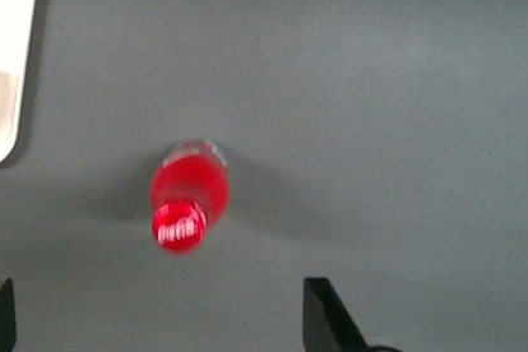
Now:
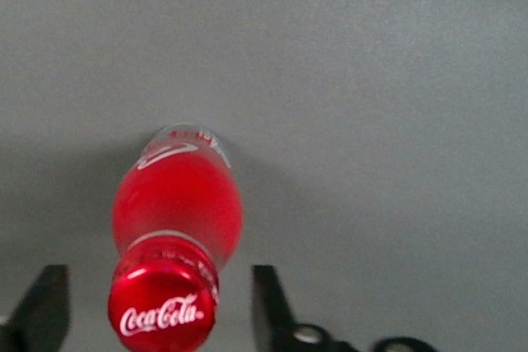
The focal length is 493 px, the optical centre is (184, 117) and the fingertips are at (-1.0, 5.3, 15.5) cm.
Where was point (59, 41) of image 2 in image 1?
[104, 86]
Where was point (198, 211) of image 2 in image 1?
[198, 185]
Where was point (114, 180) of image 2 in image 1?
[148, 178]
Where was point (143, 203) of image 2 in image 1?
[166, 183]
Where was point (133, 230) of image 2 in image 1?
[162, 196]
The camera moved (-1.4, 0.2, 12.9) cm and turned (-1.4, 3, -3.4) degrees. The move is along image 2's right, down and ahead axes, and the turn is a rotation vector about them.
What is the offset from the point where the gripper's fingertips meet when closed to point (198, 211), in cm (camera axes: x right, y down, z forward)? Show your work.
Same point in image 1: (198, 185)
Lens distortion: small
Corrected for the turn = (198, 185) rotated by (1.4, -3, 3.4) degrees = (169, 173)
Disparity in y = 173 − 211 = -38 px
Pixels from centre = 173 − 117 = 56 px
Depth = (focal length × move down − pixels from centre × move ahead) ÷ disparity = (493 × 0.2 − 56 × 12.9) ÷ (-38) = (98.6 − 722.4) ÷ (-38) = -623.8 ÷ (-38) = 16.4 cm
Right of the camera = (x − centre x) × depth ÷ focal length = (198 − 184) × 16.4 ÷ 493 = 0.5 cm
Down from the camera = (y − centre y) × depth ÷ focal length = (211 − 117) × 16.4 ÷ 493 = 3.1 cm
From the fingertips = (right, down, depth) − fingertips = (0.5, 3.1, 16.4) − (-1.0, 5.3, 15.5) = (1.5, -2.2, 0.9) cm
Is that point where the fingertips would close? no
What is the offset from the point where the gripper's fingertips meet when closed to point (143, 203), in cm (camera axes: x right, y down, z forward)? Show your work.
Same point in image 1: (166, 183)
Lens distortion: small
Corrected for the turn = (166, 183) rotated by (1.4, -3, 3.4) degrees = (137, 169)
Disparity in y = 169 − 203 = -34 px
Pixels from centre = 169 − 117 = 52 px
Depth = (focal length × move down − pixels from centre × move ahead) ÷ disparity = (493 × 0.2 − 52 × 12.9) ÷ (-34) = (98.6 − 670.8) ÷ (-34) = -572.2 ÷ (-34) = 16.8 cm
Right of the camera = (x − centre x) × depth ÷ focal length = (143 − 184) × 16.8 ÷ 493 = -1.4 cm
Down from the camera = (y − centre y) × depth ÷ focal length = (203 − 117) × 16.8 ÷ 493 = 2.9 cm
From the fingertips = (right, down, depth) − fingertips = (-1.4, 2.9, 16.8) − (-1.0, 5.3, 15.5) = (-0.4, -2.4, 1.3) cm
Is that point where the fingertips would close? no
